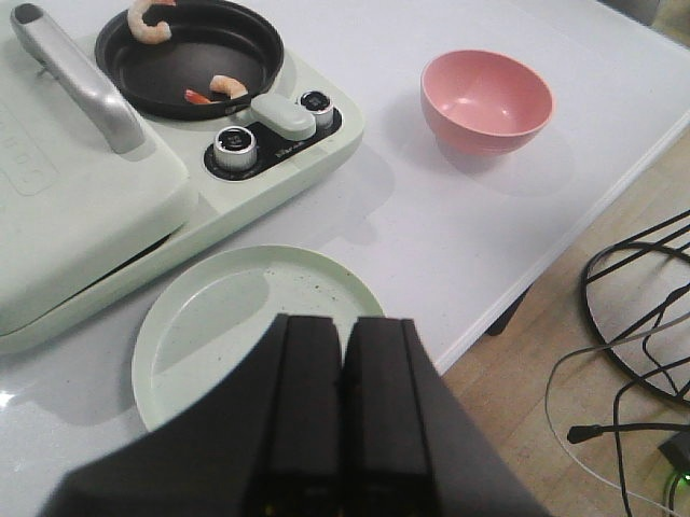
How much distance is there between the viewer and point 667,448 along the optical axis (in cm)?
117.6

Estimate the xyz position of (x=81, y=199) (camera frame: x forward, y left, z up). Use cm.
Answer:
(34.1, 16.9, 2.2)

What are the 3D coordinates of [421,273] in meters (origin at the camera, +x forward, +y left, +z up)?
(0.464, -0.066, -0.034)

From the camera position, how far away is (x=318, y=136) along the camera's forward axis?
1.520 ft

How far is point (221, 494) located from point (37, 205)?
33.2 centimetres

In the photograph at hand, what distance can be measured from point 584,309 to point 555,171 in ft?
3.060

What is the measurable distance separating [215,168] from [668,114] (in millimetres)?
545

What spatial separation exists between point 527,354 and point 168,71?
42.98 inches

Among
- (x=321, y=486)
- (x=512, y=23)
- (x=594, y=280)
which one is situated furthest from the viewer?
(x=594, y=280)

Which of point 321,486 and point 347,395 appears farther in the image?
point 347,395

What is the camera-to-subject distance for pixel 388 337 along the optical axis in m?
0.106

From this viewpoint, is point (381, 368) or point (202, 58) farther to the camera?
point (202, 58)

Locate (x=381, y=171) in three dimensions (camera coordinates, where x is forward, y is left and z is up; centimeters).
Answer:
(53.2, -3.5, 6.3)

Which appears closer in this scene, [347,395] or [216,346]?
[347,395]

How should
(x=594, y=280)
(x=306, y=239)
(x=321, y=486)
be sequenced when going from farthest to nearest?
(x=594, y=280)
(x=306, y=239)
(x=321, y=486)

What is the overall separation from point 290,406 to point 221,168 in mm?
362

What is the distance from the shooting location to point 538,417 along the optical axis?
47.23 inches

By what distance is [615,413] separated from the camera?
1228 mm

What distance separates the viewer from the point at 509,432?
1.175 m

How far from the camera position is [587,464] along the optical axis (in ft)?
3.786

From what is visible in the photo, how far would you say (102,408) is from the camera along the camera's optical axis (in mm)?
366

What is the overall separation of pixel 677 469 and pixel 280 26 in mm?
1217

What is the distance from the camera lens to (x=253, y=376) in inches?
3.49
